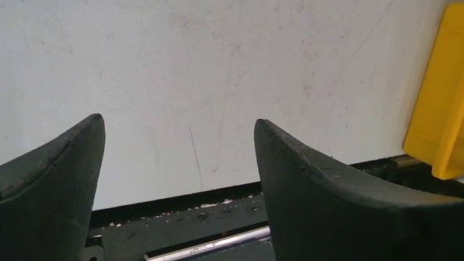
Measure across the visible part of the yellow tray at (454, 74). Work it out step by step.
Actual size ~ 23.9 cm
Edges: (457, 4), (457, 176)
Size in the image = 176 - 4 = 172 px
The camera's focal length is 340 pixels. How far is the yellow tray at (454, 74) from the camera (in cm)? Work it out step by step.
Distance = focal length * actual size / size in the image = 340 * 23.9 / 172 = 47.2 cm
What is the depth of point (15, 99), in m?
0.237
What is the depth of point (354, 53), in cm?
39.3
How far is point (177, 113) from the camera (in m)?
0.303
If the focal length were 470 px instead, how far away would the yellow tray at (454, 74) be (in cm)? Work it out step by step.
Distance = focal length * actual size / size in the image = 470 * 23.9 / 172 = 65.3 cm
